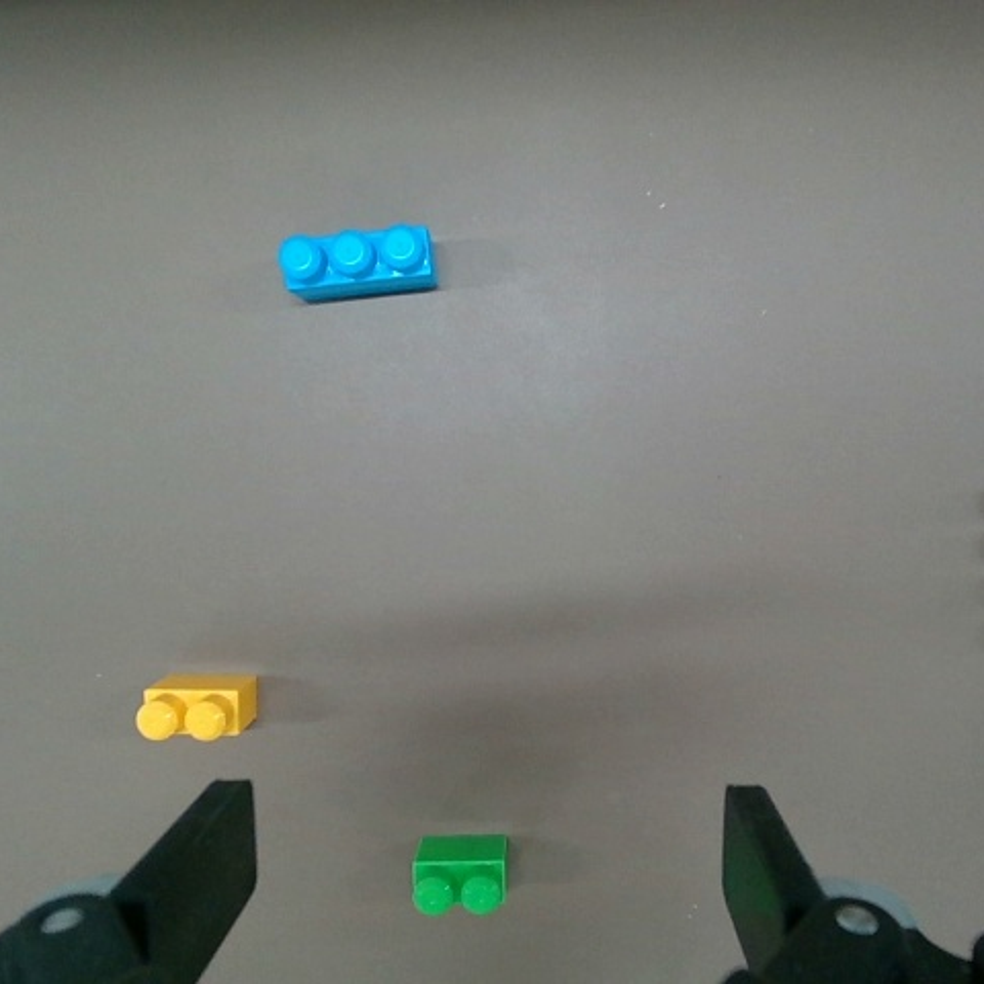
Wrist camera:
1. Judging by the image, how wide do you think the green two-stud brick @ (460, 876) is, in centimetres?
Around 6.3 cm
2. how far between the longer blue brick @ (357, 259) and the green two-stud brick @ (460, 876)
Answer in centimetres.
Around 40.9 cm
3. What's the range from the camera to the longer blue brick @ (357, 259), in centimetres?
Around 49.3 cm
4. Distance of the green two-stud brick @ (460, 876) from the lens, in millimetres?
Around 532 mm
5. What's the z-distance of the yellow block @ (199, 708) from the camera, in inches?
Around 20.1 in
